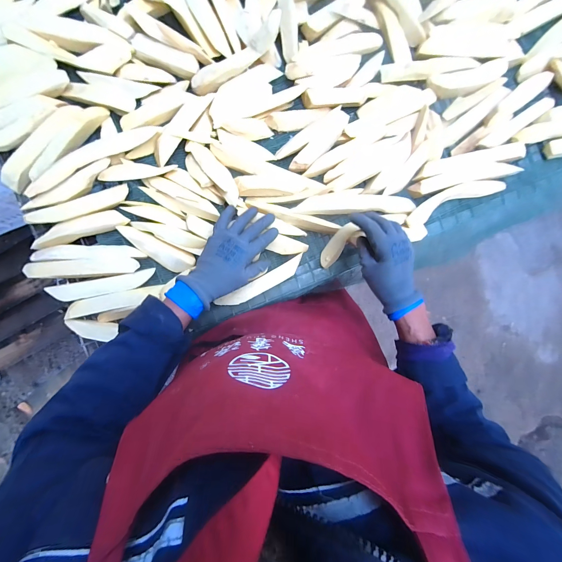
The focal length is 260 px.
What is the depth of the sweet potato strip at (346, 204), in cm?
49.4
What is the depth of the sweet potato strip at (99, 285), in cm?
47.5
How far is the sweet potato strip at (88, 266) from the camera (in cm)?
46.7
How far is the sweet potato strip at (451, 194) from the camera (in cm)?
51.0
